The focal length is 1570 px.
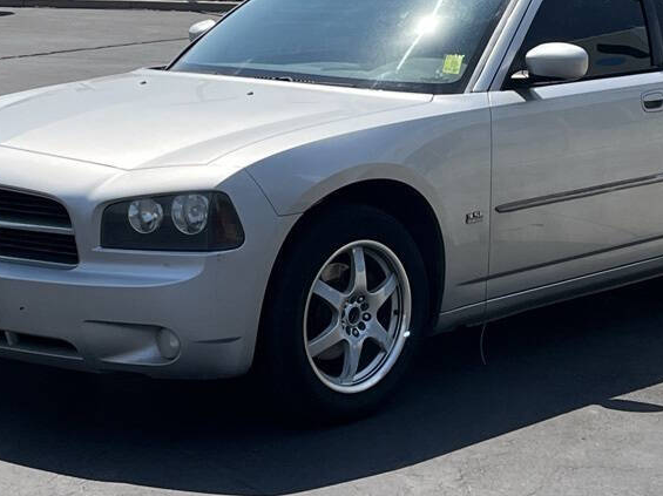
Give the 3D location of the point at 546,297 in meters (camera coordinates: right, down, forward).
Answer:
(0.83, 0.19, 6.06)

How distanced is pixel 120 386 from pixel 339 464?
1.16 m

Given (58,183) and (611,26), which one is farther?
(611,26)

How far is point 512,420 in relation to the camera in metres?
5.43

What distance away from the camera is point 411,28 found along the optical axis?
239 inches

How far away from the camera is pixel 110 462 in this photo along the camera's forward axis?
5.01 meters

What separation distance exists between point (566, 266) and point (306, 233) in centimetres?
139

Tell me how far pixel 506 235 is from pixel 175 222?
1410mm

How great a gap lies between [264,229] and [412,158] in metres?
0.70

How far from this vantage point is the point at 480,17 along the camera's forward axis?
604cm

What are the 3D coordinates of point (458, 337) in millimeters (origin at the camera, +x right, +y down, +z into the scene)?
(531, 373, 6573)

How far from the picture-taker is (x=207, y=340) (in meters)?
4.95

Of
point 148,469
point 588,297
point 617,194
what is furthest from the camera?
point 588,297

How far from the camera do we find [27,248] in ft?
16.9

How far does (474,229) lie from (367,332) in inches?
23.5

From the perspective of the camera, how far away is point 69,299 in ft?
16.3

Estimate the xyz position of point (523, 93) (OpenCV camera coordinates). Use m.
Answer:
(0.73, -0.58, 5.88)

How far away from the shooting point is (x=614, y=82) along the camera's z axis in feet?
20.5

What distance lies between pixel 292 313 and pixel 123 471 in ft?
2.36

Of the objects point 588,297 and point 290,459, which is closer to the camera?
point 290,459

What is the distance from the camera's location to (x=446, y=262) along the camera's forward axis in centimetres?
559

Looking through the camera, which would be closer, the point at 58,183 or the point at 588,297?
the point at 58,183

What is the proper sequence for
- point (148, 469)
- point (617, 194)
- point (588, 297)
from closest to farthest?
1. point (148, 469)
2. point (617, 194)
3. point (588, 297)
